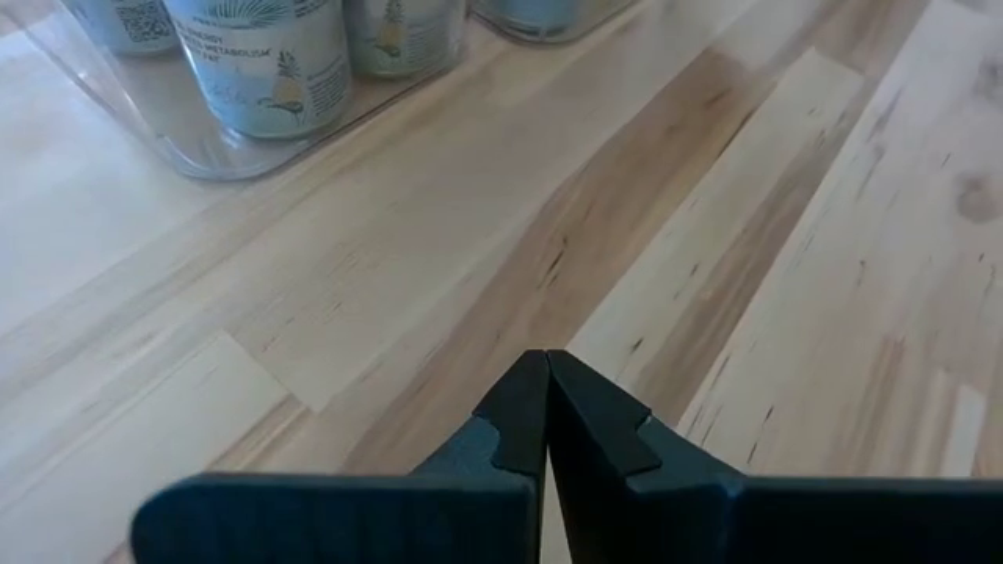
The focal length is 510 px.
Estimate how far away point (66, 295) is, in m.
0.162
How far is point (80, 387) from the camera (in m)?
0.148
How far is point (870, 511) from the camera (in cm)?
3.5
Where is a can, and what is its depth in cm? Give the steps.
Pixel: (267, 49)
Edge pixels: (193, 68), (348, 68)
Size in the image = 348 − 193 = 155 px
Physical size ≈ 5.3 cm
Depth = focal length × physical size / size in the image = 510 × 5.3 / 155 = 17.4 cm
